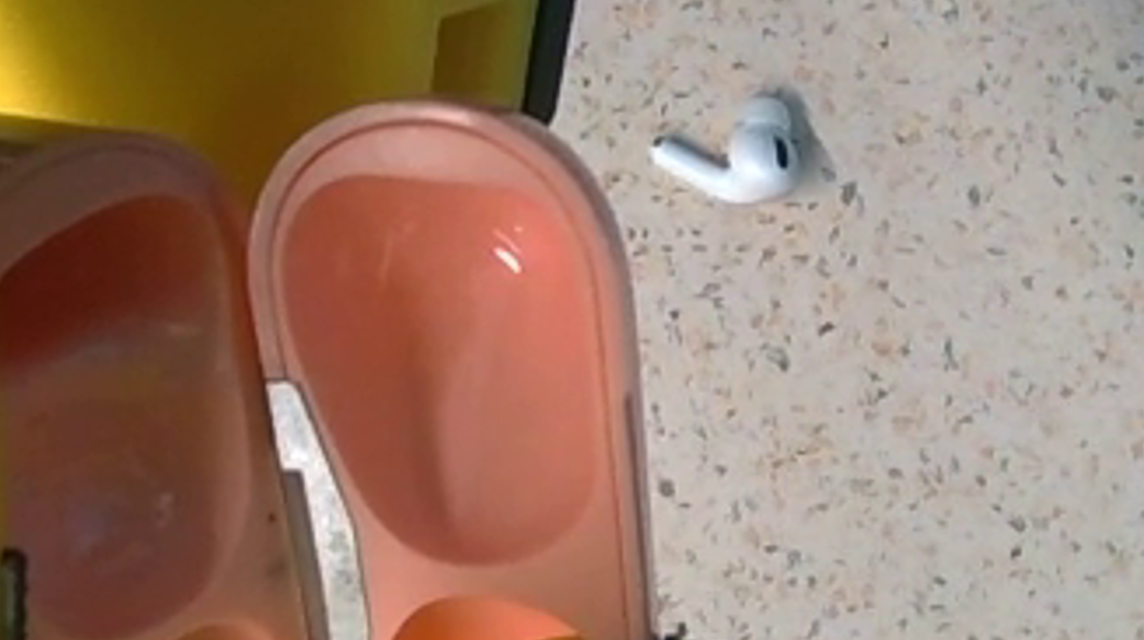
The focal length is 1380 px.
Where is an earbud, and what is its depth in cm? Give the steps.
Location: (757, 169)
Edges: (688, 181), (794, 136)
Size in pixels = sqrt((794 - 688)^2 + (181 - 136)^2) = 115 px
Physical size: about 2.5 cm
Depth = focal length * physical size / size in pixels = 1380 * 2.5 / 115 = 30.0 cm
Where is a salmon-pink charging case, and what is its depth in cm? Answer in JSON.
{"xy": [432, 281], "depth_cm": 8.0}
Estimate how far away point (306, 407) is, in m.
0.085
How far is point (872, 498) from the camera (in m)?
0.286
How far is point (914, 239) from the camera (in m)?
0.292
